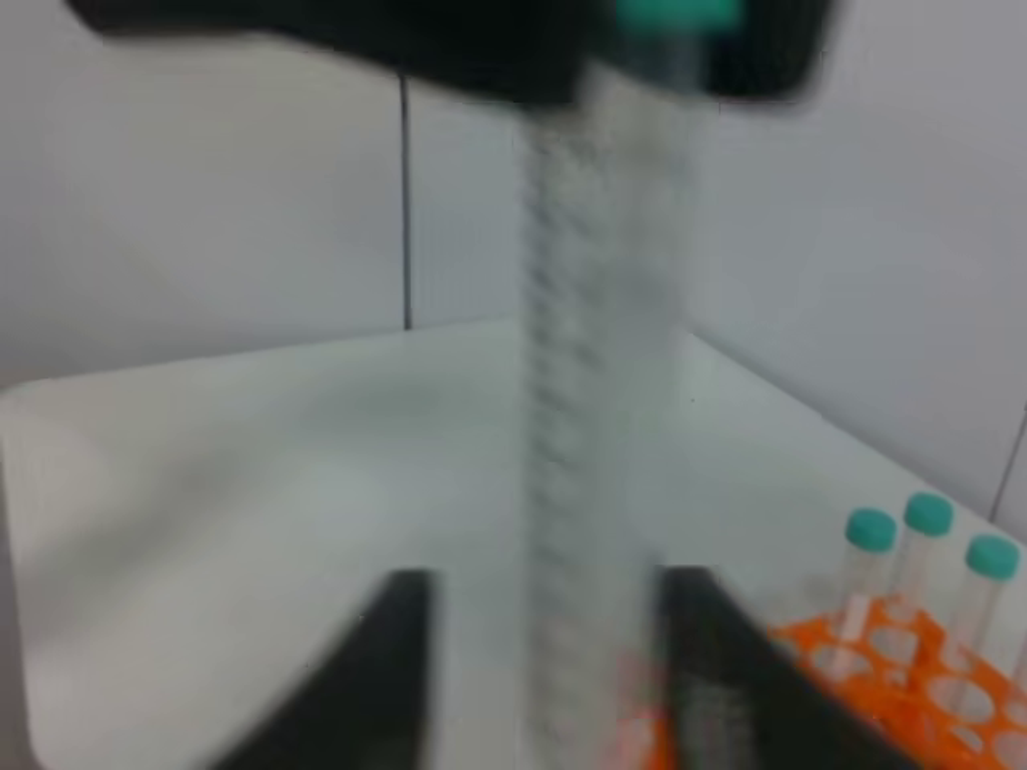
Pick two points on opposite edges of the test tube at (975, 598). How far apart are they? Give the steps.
Real size ≈ 6.4 cm
Edges: (947, 664), (1001, 538)
Size in pixels = √((1001 − 947)² + (664 − 538)²) = 137 px
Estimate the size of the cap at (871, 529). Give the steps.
Real size ≈ 1.9 cm
Edges: (866, 551), (876, 510)
Size in pixels = √((876 − 866)² + (551 − 510)²) = 42 px
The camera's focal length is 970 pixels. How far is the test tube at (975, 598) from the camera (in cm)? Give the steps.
Depth = focal length × real size ÷ size in pixels = 970 × 6.4 ÷ 137 = 45.3 cm
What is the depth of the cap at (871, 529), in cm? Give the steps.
Depth = focal length × real size ÷ size in pixels = 970 × 1.9 ÷ 42 = 43.9 cm
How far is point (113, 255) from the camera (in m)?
0.765
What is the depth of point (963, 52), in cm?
68.0
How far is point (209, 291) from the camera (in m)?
0.808
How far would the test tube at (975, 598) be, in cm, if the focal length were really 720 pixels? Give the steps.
Depth = focal length × real size ÷ size in pixels = 720 × 6.4 ÷ 137 = 33.6 cm
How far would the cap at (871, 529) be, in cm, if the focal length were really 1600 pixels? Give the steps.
Depth = focal length × real size ÷ size in pixels = 1600 × 1.9 ÷ 42 = 72.4 cm
